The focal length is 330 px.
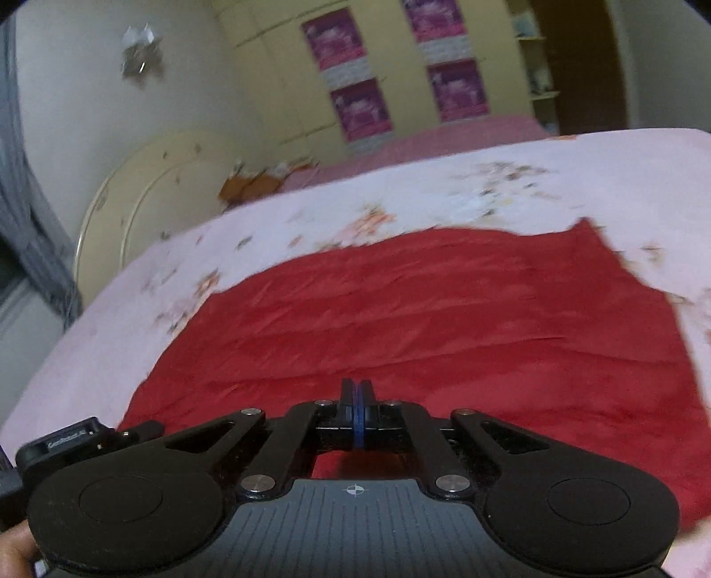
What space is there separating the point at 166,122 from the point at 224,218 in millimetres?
1091

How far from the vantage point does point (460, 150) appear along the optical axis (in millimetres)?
1318

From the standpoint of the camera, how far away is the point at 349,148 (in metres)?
2.201

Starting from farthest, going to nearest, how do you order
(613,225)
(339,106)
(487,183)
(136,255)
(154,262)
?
(339,106)
(136,255)
(154,262)
(487,183)
(613,225)

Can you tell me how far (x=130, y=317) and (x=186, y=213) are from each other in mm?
1078

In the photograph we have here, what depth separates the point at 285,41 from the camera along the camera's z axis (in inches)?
65.06

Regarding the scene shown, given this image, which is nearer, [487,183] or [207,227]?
[487,183]

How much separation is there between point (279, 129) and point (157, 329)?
2.192 meters

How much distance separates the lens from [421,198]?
0.471 metres

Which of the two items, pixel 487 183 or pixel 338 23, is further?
pixel 338 23

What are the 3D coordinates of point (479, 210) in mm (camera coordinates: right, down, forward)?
(151, -128, 399)

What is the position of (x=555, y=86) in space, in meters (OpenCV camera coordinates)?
(1.517, -1.746, 1.846)

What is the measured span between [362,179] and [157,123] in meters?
1.301

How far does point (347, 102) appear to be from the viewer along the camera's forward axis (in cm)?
196.2

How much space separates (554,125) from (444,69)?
108.9cm

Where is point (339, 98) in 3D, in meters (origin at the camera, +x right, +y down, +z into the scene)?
(-0.155, -1.434, 1.949)

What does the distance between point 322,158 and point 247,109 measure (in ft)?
2.205

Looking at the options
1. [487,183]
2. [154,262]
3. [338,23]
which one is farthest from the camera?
[338,23]

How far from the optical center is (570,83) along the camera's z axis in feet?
5.881

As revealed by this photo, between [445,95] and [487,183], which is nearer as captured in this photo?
[487,183]

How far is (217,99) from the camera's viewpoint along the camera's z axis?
5.262 feet

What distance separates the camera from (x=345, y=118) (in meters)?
2.048

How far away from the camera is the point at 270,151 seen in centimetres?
214.4
